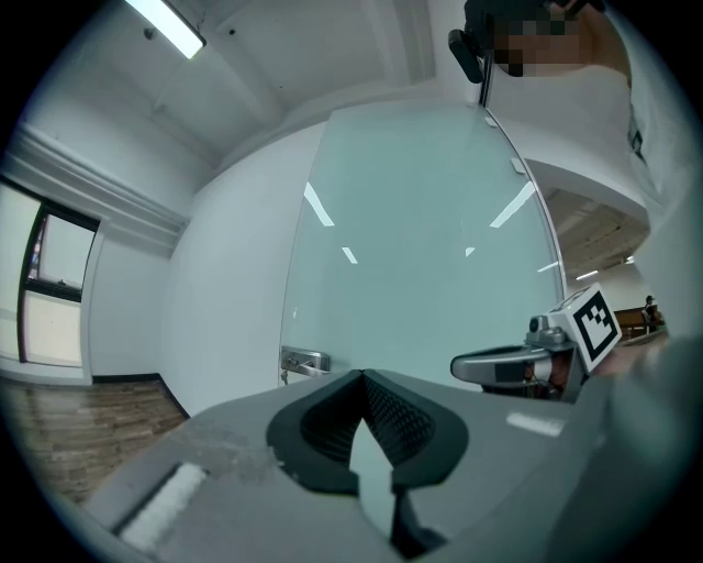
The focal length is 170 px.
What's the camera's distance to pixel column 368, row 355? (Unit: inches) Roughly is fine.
17 inches.
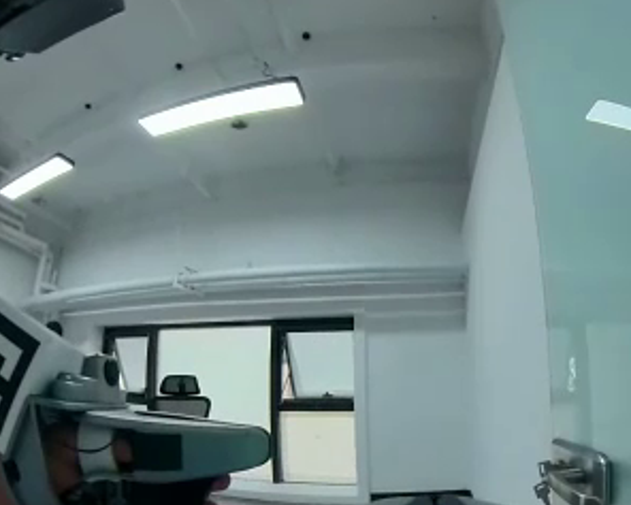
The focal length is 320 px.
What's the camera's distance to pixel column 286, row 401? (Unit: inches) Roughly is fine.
123 inches.
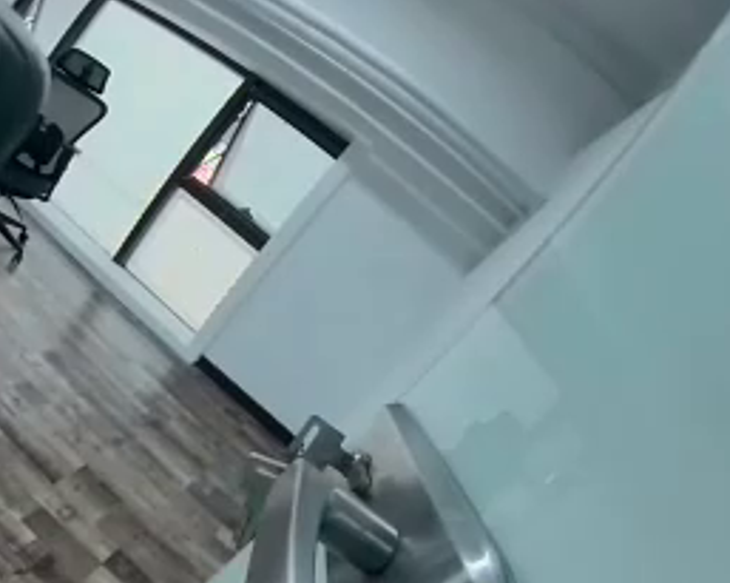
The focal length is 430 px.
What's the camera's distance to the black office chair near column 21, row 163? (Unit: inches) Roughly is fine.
80 inches.
